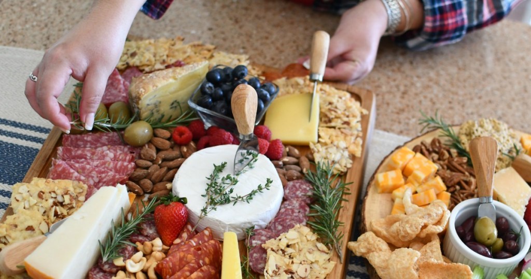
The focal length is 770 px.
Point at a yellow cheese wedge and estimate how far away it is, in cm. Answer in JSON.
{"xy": [293, 119], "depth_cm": 93.1}
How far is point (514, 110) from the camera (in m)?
1.080
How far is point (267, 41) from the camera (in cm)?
115.1
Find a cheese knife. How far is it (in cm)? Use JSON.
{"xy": [245, 125], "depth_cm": 80.6}
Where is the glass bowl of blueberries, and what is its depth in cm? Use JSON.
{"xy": [222, 95], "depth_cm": 89.5}
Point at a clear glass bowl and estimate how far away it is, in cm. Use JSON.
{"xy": [221, 118], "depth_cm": 89.3}
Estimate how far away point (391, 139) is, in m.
1.021
